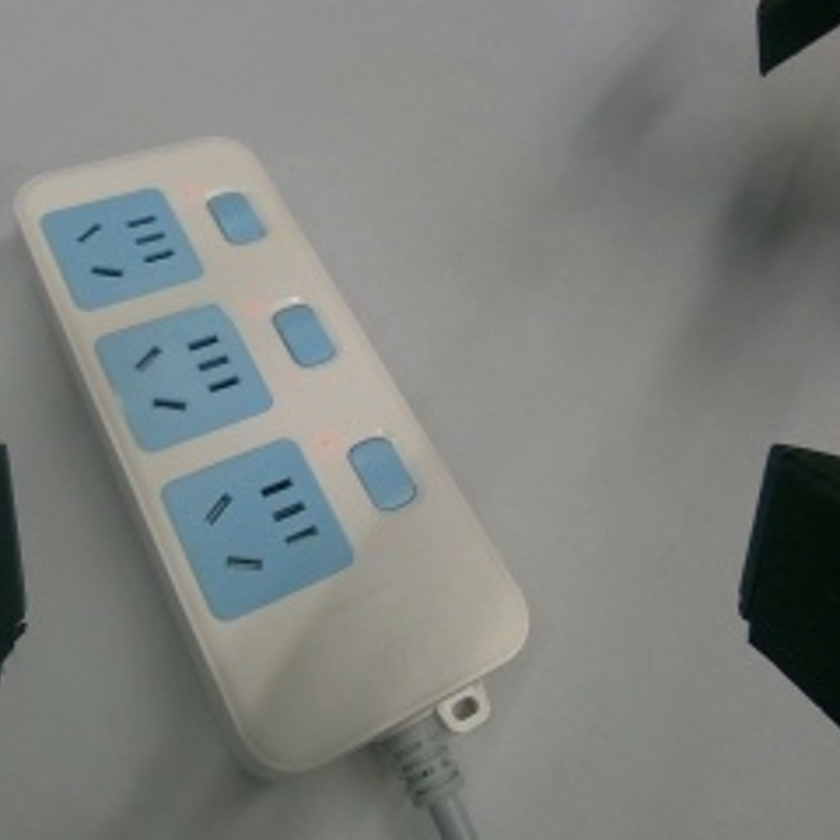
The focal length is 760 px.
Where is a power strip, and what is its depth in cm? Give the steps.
Position in the image: (271, 456)
Edge pixels: (133, 507), (394, 388)
Apparent size = √((394 − 133)² + (507 − 388)²) = 287 px
True size ≈ 7.0 cm
Depth = focal length × true size / apparent size = 760 × 7.0 / 287 = 18.5 cm
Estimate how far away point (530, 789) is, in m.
0.179
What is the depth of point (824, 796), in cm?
19.0
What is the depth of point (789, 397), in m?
0.250
